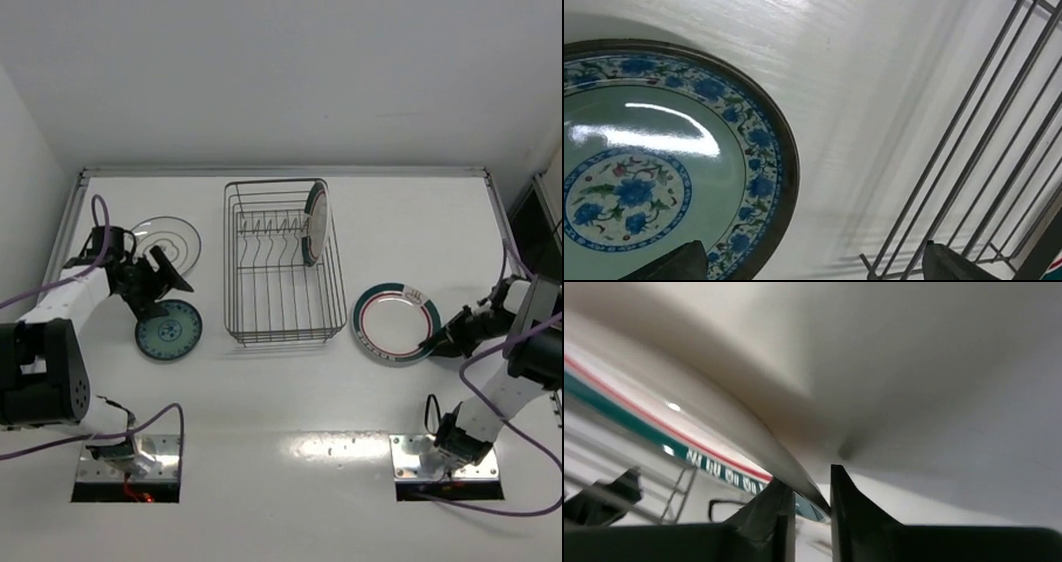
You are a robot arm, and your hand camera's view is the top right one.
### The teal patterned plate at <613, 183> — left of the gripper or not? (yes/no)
yes

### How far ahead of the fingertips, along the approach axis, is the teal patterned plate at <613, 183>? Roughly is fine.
4 cm from the fingertips.

